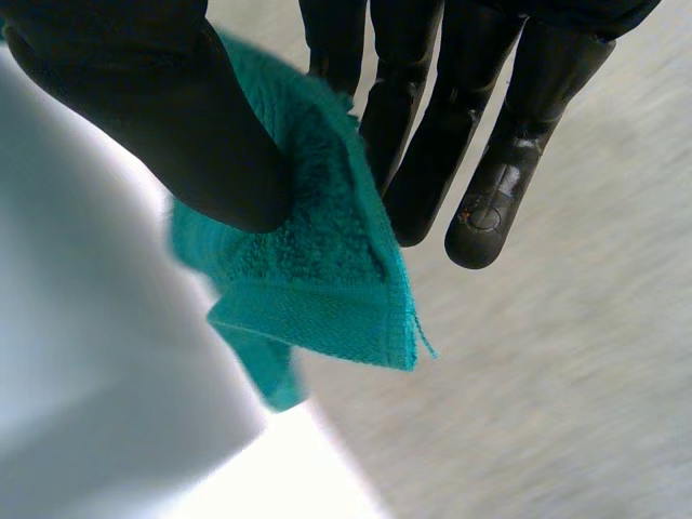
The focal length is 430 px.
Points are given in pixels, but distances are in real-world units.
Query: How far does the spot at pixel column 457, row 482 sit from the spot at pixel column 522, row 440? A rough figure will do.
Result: 114 millimeters
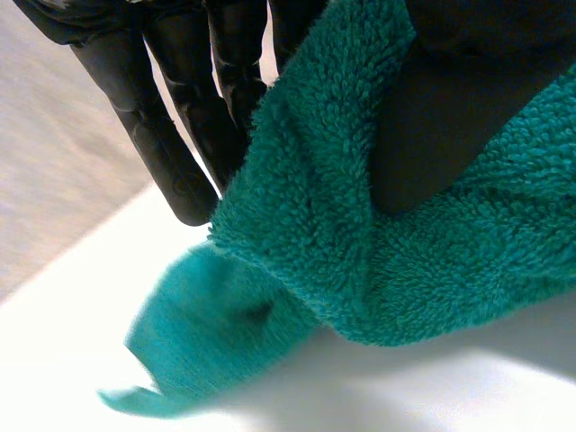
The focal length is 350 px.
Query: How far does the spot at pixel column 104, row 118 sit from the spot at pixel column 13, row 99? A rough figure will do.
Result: 117 millimeters
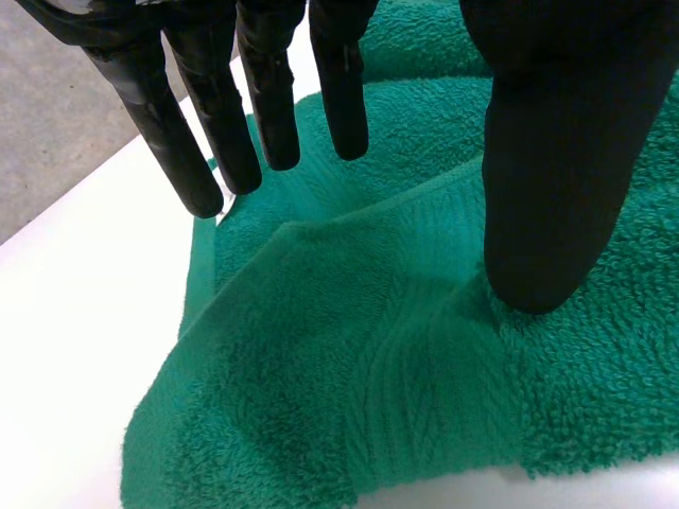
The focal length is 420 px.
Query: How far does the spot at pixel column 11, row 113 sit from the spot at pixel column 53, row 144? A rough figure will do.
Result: 49 millimeters
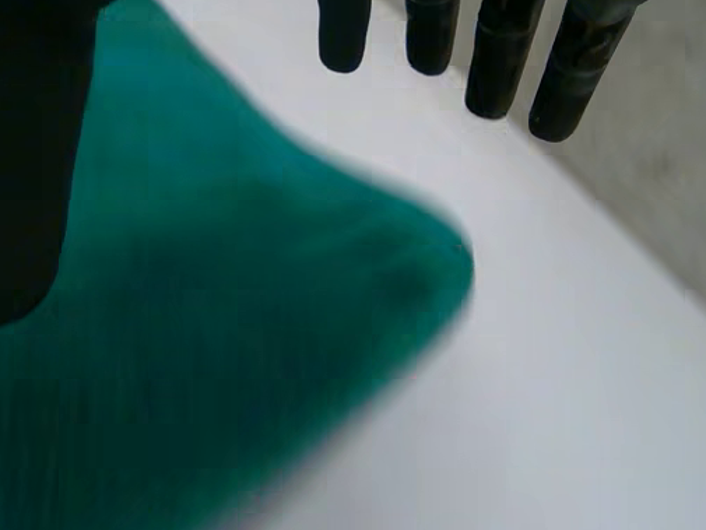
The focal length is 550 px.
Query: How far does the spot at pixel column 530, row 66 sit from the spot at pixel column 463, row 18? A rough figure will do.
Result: 105 millimeters
